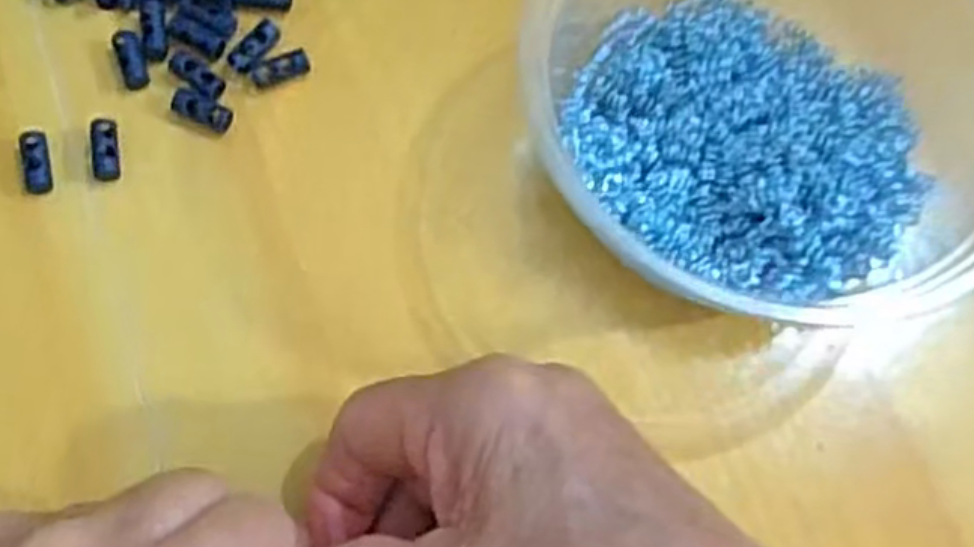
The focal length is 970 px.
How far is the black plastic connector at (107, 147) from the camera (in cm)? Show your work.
Edges: (102, 118), (106, 184)
Actual span ≈ 2.0 cm
Span in pixels = √((106 − 102)² + (184 − 118)²) = 66 px
Distance = focal length × actual span / span in pixels = 970 × 2.0 / 66 = 29.4 cm
